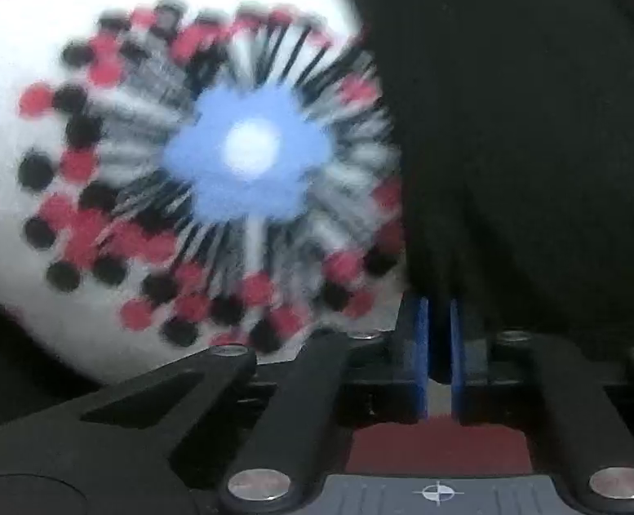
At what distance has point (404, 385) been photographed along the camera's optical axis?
98 mm

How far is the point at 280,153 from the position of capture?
16.6 cm

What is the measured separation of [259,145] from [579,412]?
11.5 centimetres

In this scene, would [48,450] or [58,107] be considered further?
[58,107]

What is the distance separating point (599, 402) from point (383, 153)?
112 mm

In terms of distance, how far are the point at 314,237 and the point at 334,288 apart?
0.050 feet

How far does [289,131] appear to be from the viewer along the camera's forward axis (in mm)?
168

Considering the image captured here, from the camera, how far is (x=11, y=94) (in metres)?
0.146

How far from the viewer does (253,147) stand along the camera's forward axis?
0.164m

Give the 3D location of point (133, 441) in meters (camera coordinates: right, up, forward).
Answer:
(-0.024, -0.024, 0.074)

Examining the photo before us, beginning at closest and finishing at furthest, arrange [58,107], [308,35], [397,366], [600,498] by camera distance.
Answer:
[600,498]
[397,366]
[58,107]
[308,35]

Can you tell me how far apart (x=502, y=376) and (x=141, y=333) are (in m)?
0.102

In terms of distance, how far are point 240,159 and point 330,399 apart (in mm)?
93

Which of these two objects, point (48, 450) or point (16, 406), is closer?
point (48, 450)

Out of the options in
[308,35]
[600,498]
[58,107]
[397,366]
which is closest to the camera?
[600,498]

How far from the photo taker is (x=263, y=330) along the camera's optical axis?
6.59 inches

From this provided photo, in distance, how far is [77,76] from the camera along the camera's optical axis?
0.501ft

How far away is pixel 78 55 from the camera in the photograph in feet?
0.508

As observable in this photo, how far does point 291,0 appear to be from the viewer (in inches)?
7.88

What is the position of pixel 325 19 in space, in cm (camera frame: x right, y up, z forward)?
(0.1, 8.0, 19.7)

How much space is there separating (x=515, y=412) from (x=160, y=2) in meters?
0.153

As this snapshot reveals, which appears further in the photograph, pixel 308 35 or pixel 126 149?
pixel 308 35

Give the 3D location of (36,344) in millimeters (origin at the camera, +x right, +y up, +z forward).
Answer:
(-88, -29, 177)
